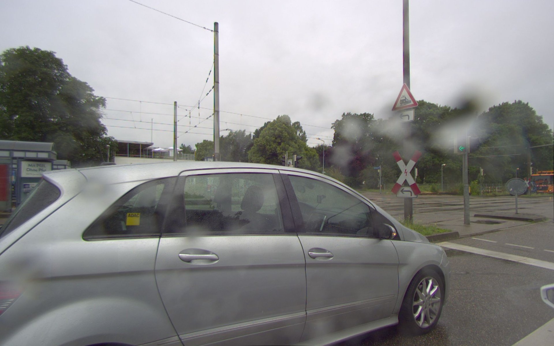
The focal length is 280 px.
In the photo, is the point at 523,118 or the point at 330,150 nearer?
the point at 330,150

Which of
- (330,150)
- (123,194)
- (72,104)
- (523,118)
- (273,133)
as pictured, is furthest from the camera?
(523,118)

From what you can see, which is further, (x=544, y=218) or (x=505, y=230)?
(x=544, y=218)

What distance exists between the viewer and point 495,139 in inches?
2356

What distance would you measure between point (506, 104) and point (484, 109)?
15.2ft

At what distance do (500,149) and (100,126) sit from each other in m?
75.2

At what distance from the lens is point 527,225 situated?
8936 millimetres

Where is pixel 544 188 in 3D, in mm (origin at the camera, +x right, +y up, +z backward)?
(36841, -1750, -39454)

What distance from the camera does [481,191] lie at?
119 ft

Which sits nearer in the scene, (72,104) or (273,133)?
(72,104)

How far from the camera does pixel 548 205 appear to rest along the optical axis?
14.9 metres

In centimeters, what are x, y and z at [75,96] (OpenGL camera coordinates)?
(-2827, 1053, -3941)

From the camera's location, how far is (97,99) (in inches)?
2001

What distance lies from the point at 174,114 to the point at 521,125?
81169 millimetres

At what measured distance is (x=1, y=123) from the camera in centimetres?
3429

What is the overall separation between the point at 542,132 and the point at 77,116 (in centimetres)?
9673

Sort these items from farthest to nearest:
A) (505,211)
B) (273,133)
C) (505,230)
(273,133) → (505,211) → (505,230)

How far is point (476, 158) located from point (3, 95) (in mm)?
87302

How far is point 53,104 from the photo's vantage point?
125 feet

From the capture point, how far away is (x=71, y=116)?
38.3 m

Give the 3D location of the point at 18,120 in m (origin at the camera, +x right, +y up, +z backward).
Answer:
(-32.36, 6.59, -35.30)

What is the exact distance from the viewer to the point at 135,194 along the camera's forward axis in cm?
171

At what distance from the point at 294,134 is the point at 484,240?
60663 mm
